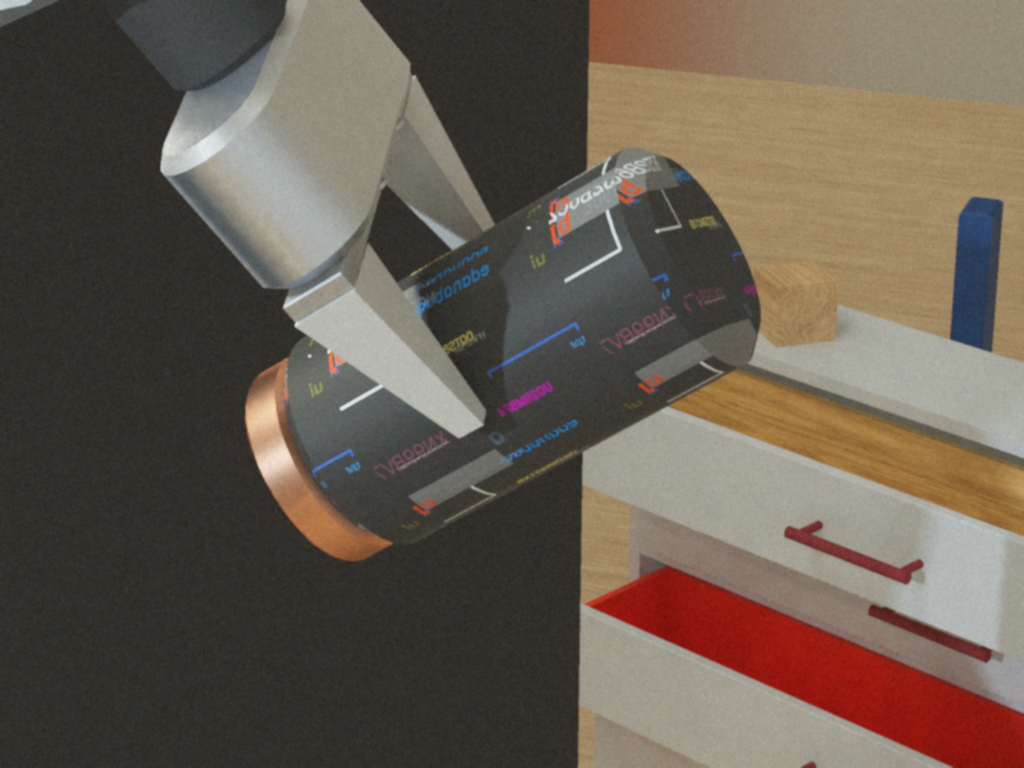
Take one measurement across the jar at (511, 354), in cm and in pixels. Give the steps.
True size: about 15.5 cm
Endpoints: (270, 493), (730, 230)
Size in the image = sqrt((730 - 270)^2 + (493 - 230)^2) = 530 px
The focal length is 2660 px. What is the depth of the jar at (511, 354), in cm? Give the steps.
Depth = focal length * true size / size in the image = 2660 * 15.5 / 530 = 77.8 cm
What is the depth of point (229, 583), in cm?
111.3
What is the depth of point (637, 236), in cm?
72.8
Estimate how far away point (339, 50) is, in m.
0.742
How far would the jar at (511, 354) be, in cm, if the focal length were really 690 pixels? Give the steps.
Depth = focal length * true size / size in the image = 690 * 15.5 / 530 = 20.2 cm
